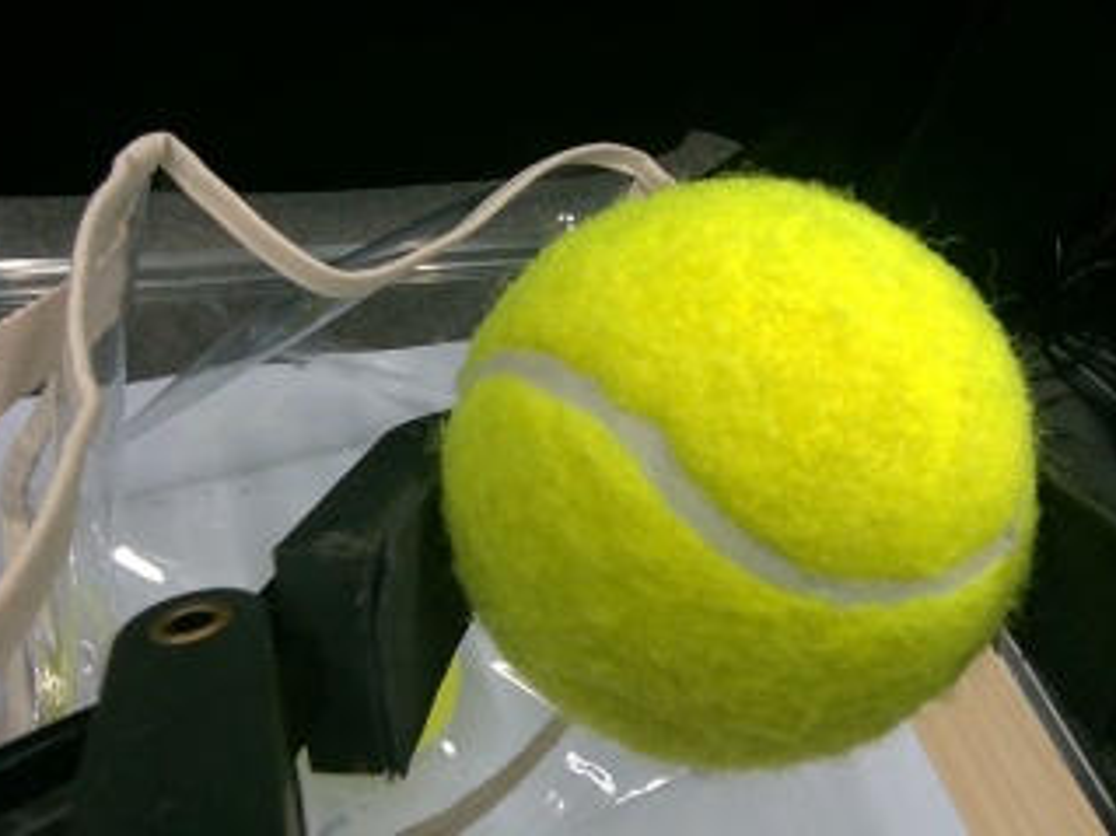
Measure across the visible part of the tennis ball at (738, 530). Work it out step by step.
Real span ~ 5.7 cm
Endpoints: (738, 176), (738, 767)
Apparent span = 767 - 176 = 591 px
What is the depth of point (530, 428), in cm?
6.8
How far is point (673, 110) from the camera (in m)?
1.40
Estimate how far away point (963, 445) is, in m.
0.06
